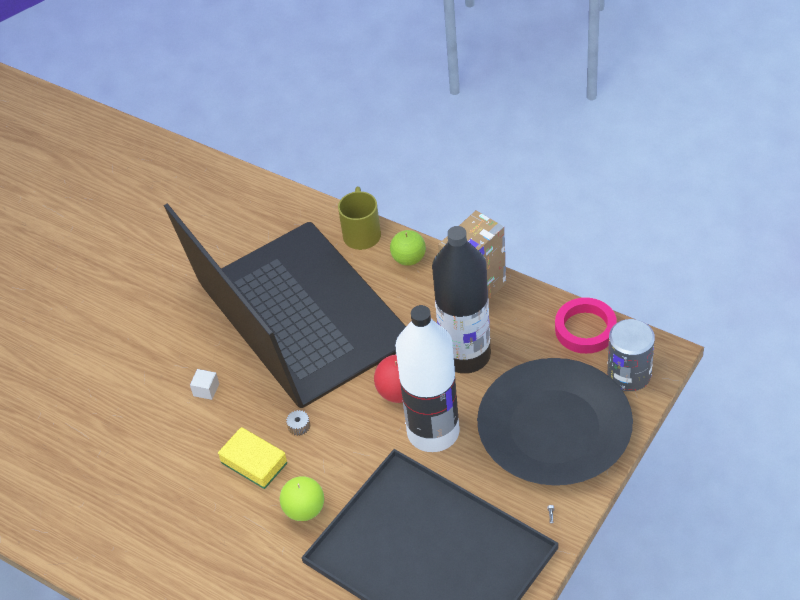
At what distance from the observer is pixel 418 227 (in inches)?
148.30

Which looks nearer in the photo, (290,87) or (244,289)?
(244,289)

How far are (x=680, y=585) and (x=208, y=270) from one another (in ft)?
4.137

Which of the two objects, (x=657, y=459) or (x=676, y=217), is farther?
(x=676, y=217)

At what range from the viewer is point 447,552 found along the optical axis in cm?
228.4

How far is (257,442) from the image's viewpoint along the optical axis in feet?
7.905

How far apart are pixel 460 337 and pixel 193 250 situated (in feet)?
1.583

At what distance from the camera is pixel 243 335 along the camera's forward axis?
8.426 ft

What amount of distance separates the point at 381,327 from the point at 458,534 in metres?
0.436

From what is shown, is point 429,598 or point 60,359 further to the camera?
point 60,359

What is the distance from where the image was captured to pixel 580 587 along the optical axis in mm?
3076

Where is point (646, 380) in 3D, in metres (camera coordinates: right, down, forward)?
(0.412, 0.135, 2.443)

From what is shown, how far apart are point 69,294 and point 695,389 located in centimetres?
147.7

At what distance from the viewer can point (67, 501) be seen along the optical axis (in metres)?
2.404

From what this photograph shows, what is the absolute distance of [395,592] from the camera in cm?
224.6

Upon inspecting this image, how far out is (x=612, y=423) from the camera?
240.4 centimetres

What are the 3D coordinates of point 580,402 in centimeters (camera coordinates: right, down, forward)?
(30.2, 17.2, 244.4)

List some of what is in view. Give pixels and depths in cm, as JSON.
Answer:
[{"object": "block", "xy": [204, 384], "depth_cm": 249.1}, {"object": "bottle", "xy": [428, 382], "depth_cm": 226.0}]
